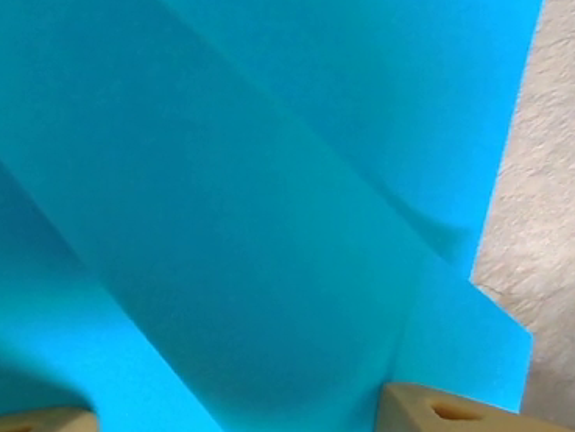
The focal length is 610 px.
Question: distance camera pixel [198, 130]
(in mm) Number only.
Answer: 70

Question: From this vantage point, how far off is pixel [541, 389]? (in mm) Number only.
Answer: 139

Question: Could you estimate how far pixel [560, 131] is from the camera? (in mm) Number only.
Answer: 90

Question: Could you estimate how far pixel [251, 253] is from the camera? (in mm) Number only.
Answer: 78

